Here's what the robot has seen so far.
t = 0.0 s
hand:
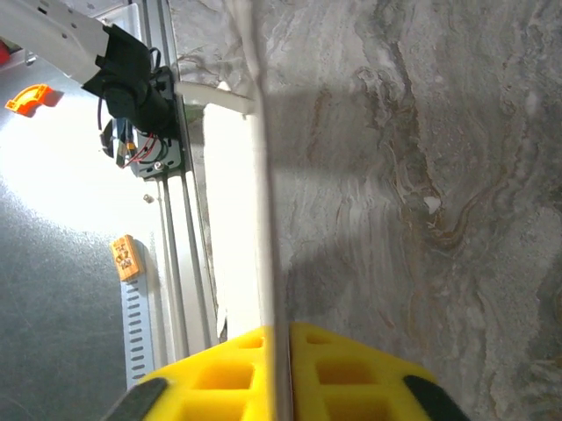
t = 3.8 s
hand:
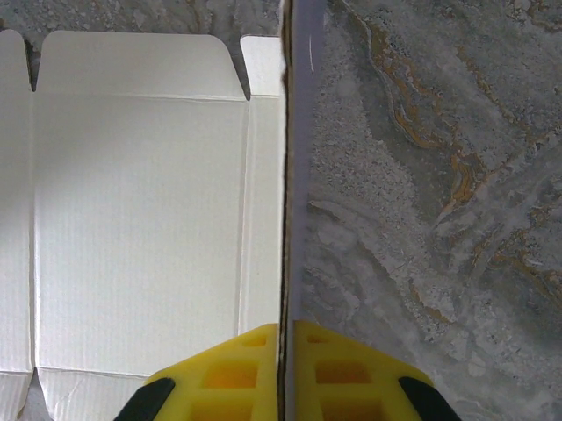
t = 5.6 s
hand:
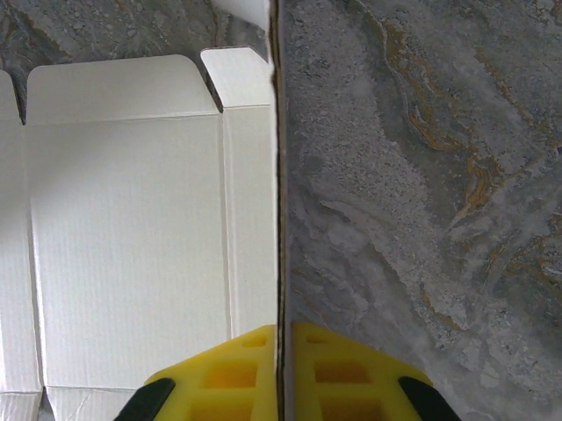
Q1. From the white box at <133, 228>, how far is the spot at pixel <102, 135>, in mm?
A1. 66 mm

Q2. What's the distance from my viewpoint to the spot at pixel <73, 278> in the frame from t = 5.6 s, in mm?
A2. 240 mm

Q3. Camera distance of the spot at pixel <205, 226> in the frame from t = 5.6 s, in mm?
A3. 227 mm

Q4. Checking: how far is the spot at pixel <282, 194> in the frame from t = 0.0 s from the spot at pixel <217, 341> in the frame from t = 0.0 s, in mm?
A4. 203 mm

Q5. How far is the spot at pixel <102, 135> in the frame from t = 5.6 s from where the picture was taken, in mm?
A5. 231 mm

